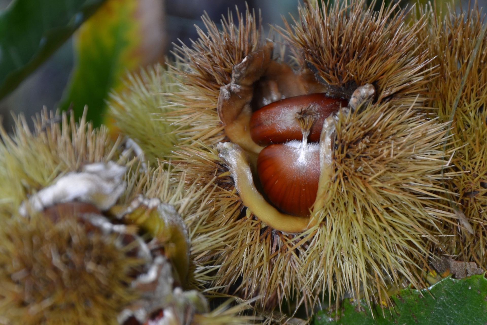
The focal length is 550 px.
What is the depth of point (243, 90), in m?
0.149
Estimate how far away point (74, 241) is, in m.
0.106
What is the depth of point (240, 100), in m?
0.151
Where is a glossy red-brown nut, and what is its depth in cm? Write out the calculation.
Pixel: (286, 121)
Edge pixels: (250, 132), (346, 101)
Span in the image = sqrt((346 - 250)**2 + (132 - 101)**2) = 101 px
True span ~ 2.6 cm
Distance from the camera = focal length * true span / span in the image = 550 * 2.6 / 101 = 14.2 cm
